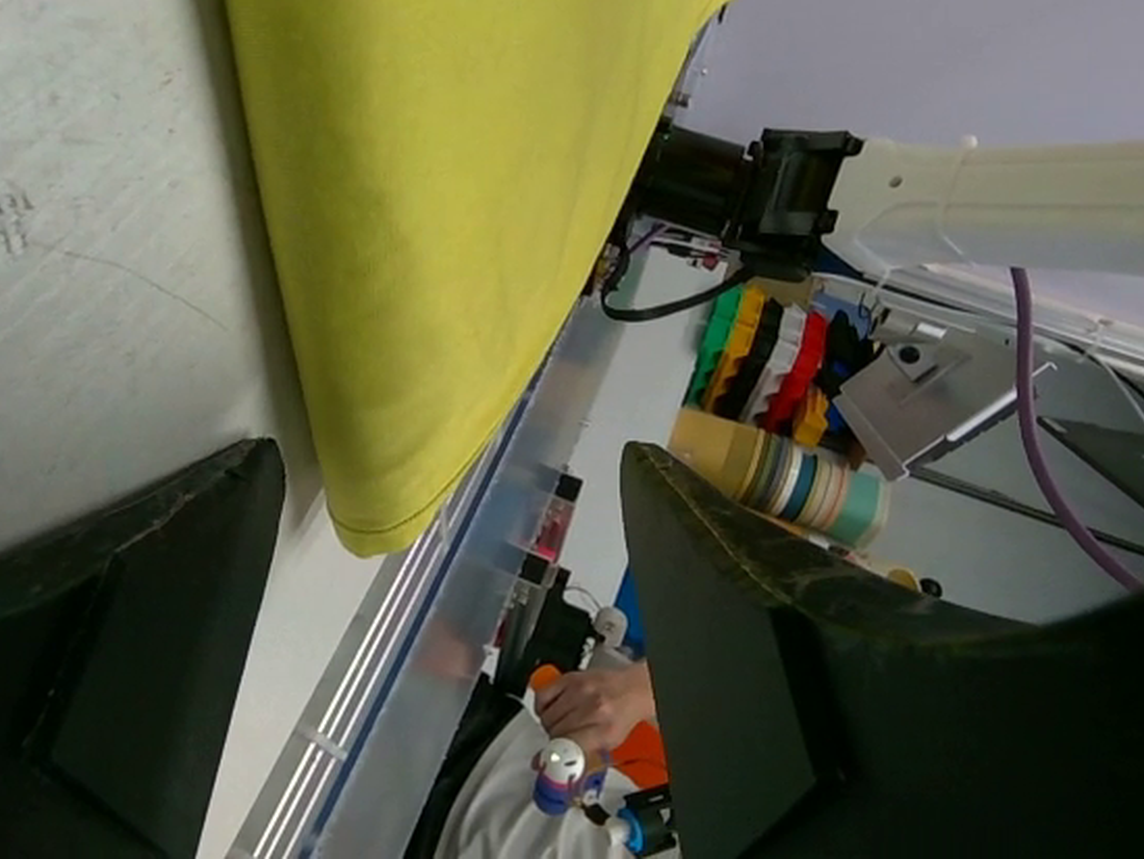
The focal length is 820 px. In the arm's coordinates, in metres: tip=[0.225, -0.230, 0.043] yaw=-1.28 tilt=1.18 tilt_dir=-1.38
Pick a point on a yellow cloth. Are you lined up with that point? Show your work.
Yellow cloth: pixel (462, 32)
Going straight down, the gripper lands at: (358, 427)
Gap right in the image ≈ 0.033 m
Gap up in the image ≈ 0.064 m
Image right, in the arm's axes = (cos(yaw), sin(yaw)) = (cos(-1.28), sin(-1.28)) = (0.287, -0.958)
Image up, in the arm's axes = (-sin(yaw), cos(yaw)) = (0.958, 0.287)
Move = gap right * image right + gap up * image up = 0.033 * (0.287, -0.958) + 0.064 * (0.958, 0.287) = (0.071, -0.013) m
New position = tip + move = (0.225, -0.230) + (0.071, -0.013) = (0.296, -0.243) m
Length of the move = sqrt(0.071^2 + (-0.013)^2) = 0.072 m
Lined up (within 0.02 m)? 0.072 >= 0.02, so no
